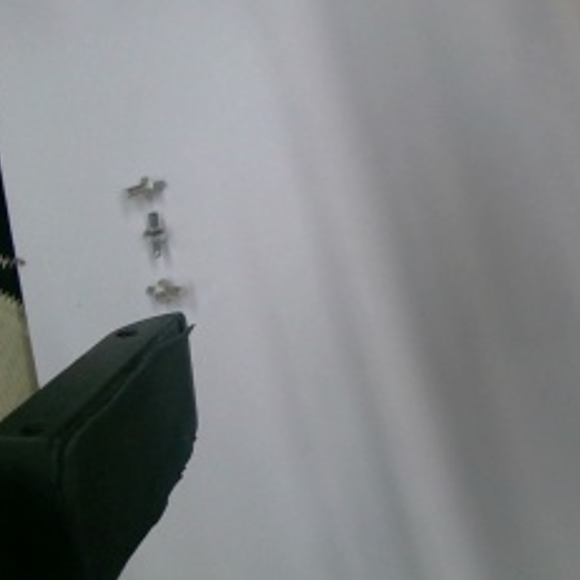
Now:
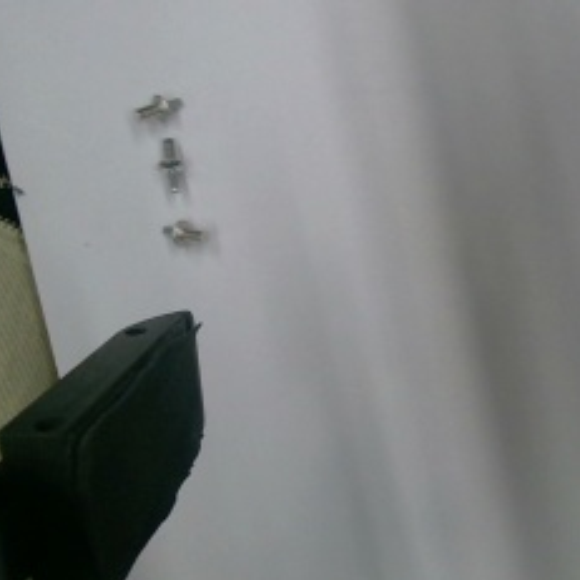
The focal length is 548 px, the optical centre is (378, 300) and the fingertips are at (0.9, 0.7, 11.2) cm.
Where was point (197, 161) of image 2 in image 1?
[177, 231]
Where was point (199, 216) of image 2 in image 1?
[178, 275]
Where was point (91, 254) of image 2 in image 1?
[81, 314]
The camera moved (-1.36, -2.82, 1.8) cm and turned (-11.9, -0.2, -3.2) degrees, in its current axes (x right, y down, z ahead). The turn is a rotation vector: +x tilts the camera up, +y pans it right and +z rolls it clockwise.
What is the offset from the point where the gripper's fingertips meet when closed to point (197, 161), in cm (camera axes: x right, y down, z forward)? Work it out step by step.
Same point in image 1: (177, 231)
Lens distortion: small
With the camera's turn undone = (177, 231) rotated by (11.9, 0.2, 3.2) degrees = (176, 99)
Disparity in y = 99 - 161 = -62 px
Pixels from centre = 99 - 300 = -201 px
Depth = (focal length * move down - pixels from centre * move ahead) / disparity = (548 * (-2.82) - (-201) * 1.8) / (-62) = (-1545.36 - (-361.8)) / (-62) = -1183.56 / (-62) = 19.1 cm
Right of the camera = (x - centre x) * depth / focal length = (197 - 378) * 19.1 / 548 = -6.3 cm
Down from the camera = (y - centre y) * depth / focal length = (161 - 300) * 19.1 / 548 = -4.8 cm
From the fingertips = (right, down, depth) - fingertips = (-6.3, -4.8, 19.1) - (0.9, 0.7, 11.2) = (-7.2, -5.5, 7.9) cm
If I closed now, would that point be between the fingertips? no
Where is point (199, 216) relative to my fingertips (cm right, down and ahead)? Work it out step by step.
Same point in image 1: (178, 275)
Lens distortion: small
With the camera's turn undone = (178, 275) rotated by (11.9, 0.2, 3.2) degrees = (178, 147)
Disparity in y = 147 - 216 = -69 px
Pixels from centre = 147 - 300 = -153 px
Depth = (focal length * move down - pixels from centre * move ahead) / disparity = (548 * (-2.82) - (-153) * 1.8) / (-69) = (-1545.36 - (-275.4)) / (-69) = -1269.96 / (-69) = 18.4 cm
Right of the camera = (x - centre x) * depth / focal length = (199 - 378) * 18.4 / 548 = -6.0 cm
Down from the camera = (y - centre y) * depth / focal length = (216 - 300) * 18.4 / 548 = -2.8 cm
From the fingertips = (right, down, depth) - fingertips = (-6.0, -2.8, 18.4) - (0.9, 0.7, 11.2) = (-6.9, -3.5, 7.2) cm
If I closed now, would that point be between the fingertips? no
